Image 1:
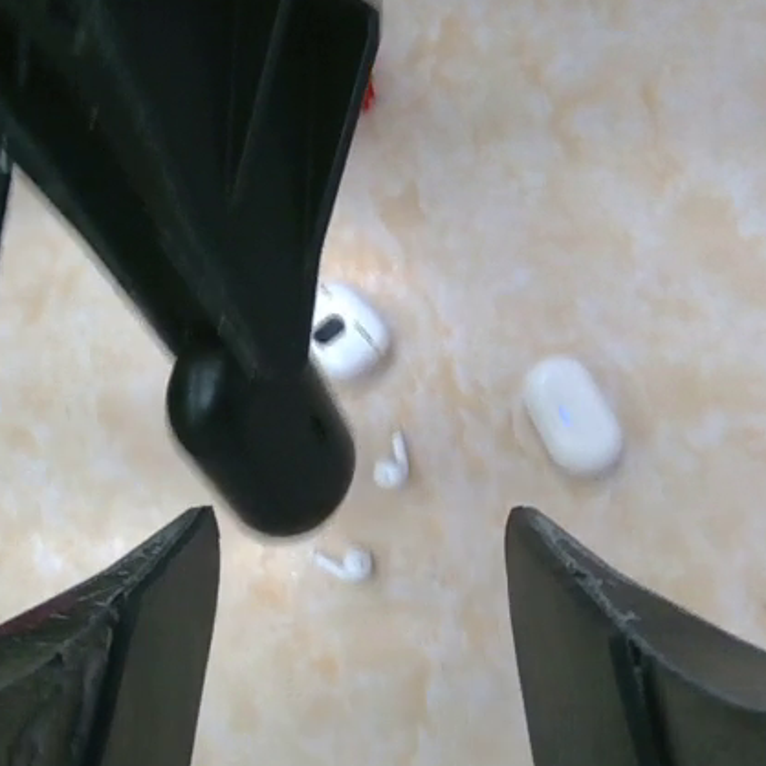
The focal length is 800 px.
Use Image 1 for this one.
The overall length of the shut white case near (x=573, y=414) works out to 6.6 centimetres.
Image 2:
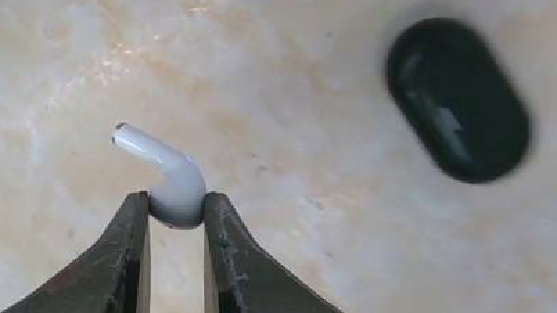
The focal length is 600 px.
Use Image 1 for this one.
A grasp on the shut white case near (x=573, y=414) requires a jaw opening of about 3.9 centimetres.
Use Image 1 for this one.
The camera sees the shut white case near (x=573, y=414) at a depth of 41.5 centimetres.
